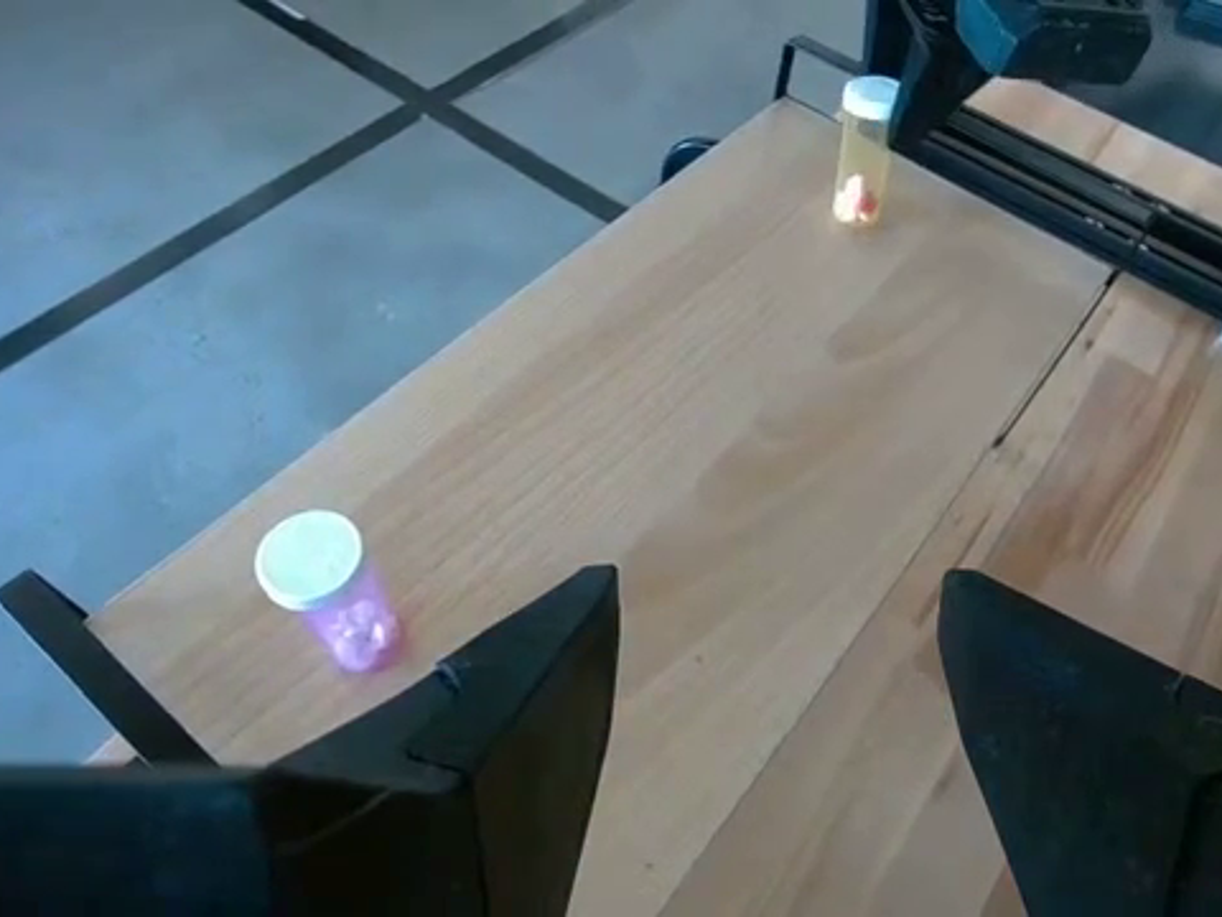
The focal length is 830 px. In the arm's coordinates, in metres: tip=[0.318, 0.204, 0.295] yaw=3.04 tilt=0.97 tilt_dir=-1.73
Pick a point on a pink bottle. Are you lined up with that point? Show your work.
Pink bottle: pixel (329, 592)
Where the gripper would land if it went straight down: (711, 848)
Offset right in the image ~ -0.103 m
Offset up in the image ~ 0.047 m
Image right, in the arm's axes = (cos(yaw), sin(yaw)) = (cos(3.04), sin(3.04)) = (-0.995, 0.101)
Image up, in the arm's axes = (-sin(yaw), cos(yaw)) = (-0.101, -0.995)
Move = offset right * image right + offset up * image up = -0.103 * (-0.995, 0.101) + 0.047 * (-0.101, -0.995) = (0.098, -0.057) m
Goal = tip + move = (0.318, 0.204) + (0.098, -0.057) = (0.416, 0.147) m
Length of the move = sqrt(0.098**2 + (-0.057)**2) = 0.113 m
Lined up (within 0.02 m)? 0.113 >= 0.02, so no
